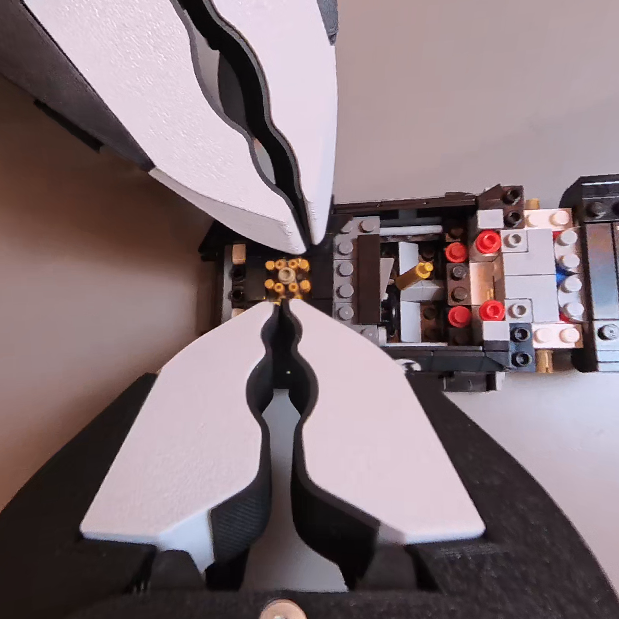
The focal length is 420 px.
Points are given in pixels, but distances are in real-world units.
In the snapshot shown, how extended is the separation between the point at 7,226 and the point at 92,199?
0.147 feet

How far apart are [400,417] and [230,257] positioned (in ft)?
0.330

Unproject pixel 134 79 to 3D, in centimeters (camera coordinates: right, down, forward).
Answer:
(-4.2, -5.4, 10.1)

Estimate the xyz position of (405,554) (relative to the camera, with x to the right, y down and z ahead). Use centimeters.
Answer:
(1.4, 3.6, 6.0)

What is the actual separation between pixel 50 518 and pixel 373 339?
106 mm

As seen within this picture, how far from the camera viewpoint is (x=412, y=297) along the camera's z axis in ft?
0.522

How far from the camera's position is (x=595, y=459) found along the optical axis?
15.6 centimetres

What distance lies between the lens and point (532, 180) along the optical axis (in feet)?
0.590

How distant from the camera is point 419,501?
68 millimetres

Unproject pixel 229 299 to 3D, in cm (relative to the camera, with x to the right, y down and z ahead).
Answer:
(-3.1, -0.3, 15.7)

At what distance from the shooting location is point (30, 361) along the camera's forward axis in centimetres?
18.2

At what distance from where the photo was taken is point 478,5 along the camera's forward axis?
198 millimetres

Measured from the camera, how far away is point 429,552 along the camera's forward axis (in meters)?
0.060

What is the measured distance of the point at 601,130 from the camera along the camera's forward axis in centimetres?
18.2

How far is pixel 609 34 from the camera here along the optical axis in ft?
0.623
